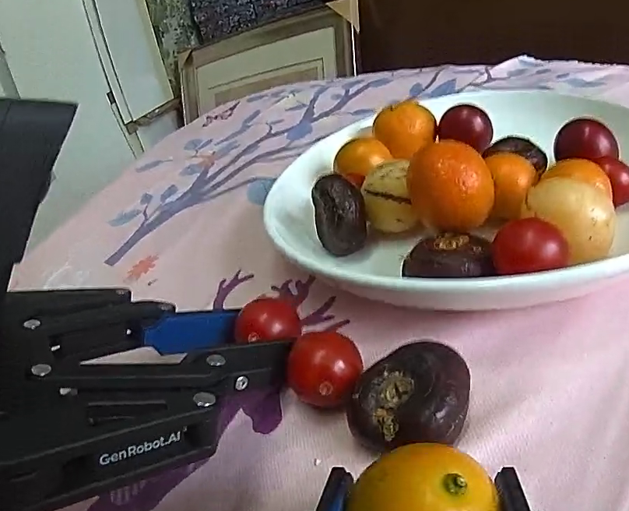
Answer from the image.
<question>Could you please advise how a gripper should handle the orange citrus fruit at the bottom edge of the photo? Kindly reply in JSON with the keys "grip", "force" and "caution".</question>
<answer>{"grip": "hold it around its sides", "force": "gentle", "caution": "avoid squeezing hard, as the skin could bruise or split"}</answer>
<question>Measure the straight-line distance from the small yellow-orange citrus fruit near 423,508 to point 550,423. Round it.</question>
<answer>3 inches.</answer>
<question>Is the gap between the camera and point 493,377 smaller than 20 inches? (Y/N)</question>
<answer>Y.</answer>
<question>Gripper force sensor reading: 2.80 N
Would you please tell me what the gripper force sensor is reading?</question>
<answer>2.80 N</answer>
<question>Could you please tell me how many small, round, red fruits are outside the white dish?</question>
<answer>Two red fruits</answer>
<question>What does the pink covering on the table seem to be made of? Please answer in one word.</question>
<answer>Fabric</answer>
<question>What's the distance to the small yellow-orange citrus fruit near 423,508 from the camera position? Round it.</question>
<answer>3 inches.</answer>
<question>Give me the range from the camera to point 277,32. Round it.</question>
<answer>51 inches.</answer>
